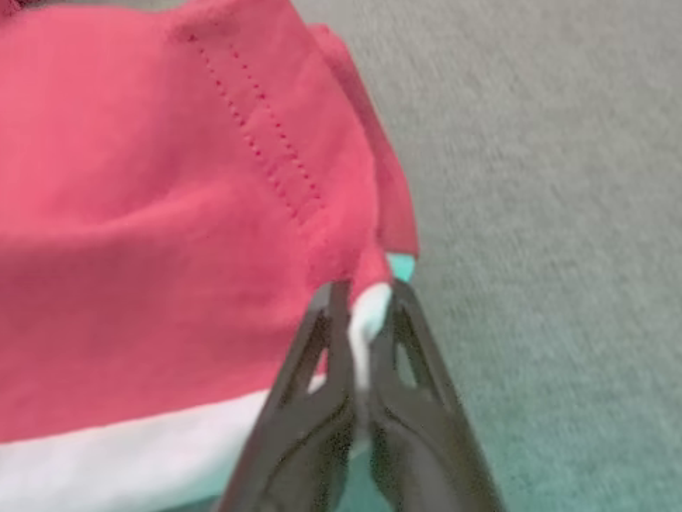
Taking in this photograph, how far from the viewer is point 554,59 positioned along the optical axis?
0.643 feet

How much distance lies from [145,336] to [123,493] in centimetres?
2.4

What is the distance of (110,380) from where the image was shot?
110mm

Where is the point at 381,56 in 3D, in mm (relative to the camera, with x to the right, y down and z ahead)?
(12, -56, 195)

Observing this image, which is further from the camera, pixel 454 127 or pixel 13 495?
pixel 454 127

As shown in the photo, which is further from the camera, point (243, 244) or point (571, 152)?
point (571, 152)

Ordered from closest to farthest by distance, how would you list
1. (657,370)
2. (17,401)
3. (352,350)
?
(352,350), (17,401), (657,370)

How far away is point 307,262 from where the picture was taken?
0.113m

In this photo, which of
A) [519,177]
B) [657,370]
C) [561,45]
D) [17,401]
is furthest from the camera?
[561,45]

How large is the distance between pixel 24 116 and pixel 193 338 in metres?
0.061

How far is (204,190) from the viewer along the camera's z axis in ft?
0.382

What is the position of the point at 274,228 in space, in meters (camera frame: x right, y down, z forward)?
(-0.011, -0.004, 0.113)

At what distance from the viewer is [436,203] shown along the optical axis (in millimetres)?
157

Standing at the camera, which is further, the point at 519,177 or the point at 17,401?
the point at 519,177

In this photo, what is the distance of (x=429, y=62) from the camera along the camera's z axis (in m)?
0.194

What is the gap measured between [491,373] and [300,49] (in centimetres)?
6.8

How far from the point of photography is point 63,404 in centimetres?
10.9

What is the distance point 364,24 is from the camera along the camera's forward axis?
207 mm

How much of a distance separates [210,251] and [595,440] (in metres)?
0.074

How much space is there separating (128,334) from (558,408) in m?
0.076

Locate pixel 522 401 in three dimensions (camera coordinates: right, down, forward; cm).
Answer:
(3.3, 2.6, 12.5)

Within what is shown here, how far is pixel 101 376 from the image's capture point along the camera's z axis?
11.0 centimetres
